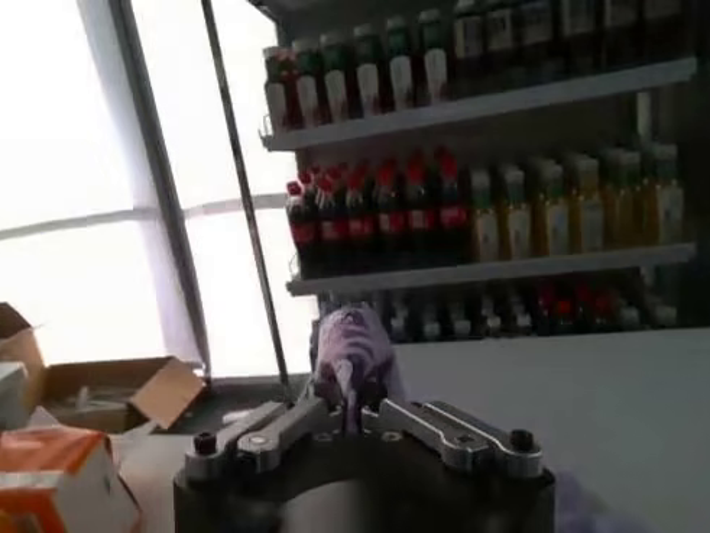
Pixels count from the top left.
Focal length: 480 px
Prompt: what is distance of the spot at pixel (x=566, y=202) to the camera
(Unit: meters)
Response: The camera is 1.06 m from the spot at pixel (x=566, y=202).

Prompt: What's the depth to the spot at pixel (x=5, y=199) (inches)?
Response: Its depth is about 79 in.

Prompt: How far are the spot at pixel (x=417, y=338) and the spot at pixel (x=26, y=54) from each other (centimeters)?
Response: roughly 187 cm

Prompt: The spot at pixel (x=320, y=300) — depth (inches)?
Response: It's about 59 in away.

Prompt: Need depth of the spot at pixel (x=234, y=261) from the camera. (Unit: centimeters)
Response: Roughly 193 cm.

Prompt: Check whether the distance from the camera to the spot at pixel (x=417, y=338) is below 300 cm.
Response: Yes.

